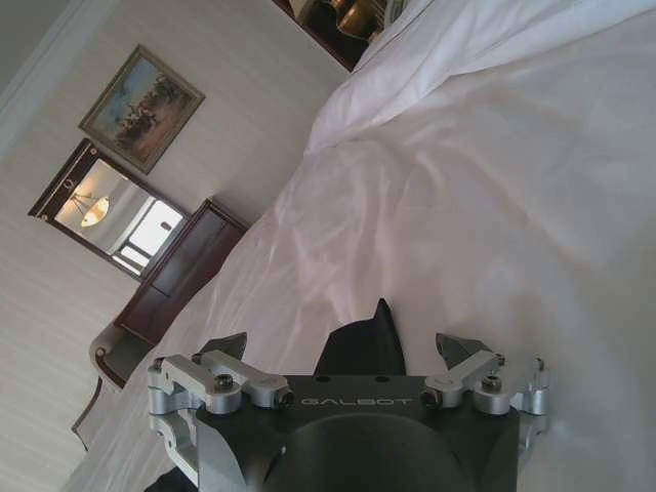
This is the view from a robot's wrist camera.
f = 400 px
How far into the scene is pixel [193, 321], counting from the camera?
~106.1 cm
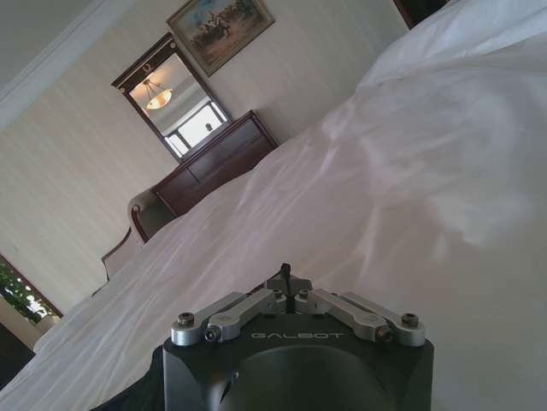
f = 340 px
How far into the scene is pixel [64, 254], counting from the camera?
~373.1 cm
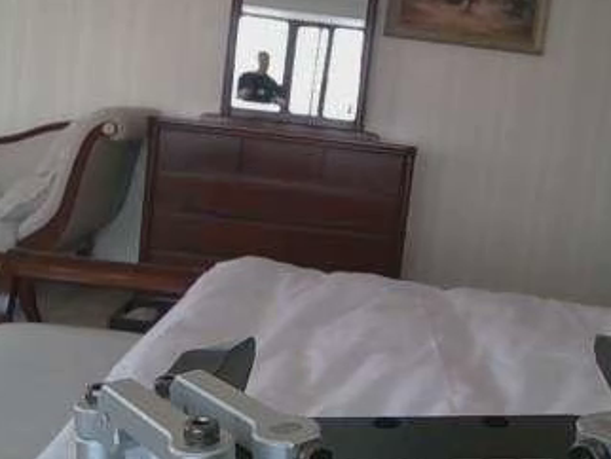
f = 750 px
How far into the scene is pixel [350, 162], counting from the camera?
~326.3 cm
